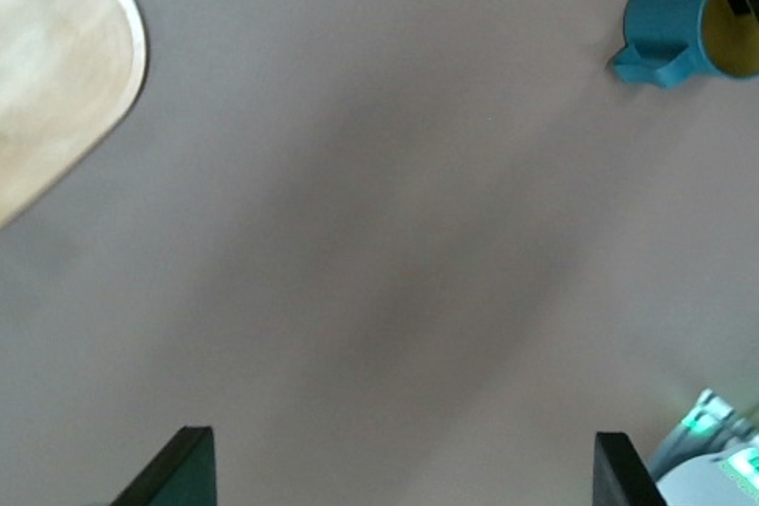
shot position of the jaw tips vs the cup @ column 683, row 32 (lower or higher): lower
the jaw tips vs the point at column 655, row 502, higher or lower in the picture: higher
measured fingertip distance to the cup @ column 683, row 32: 14.5 inches
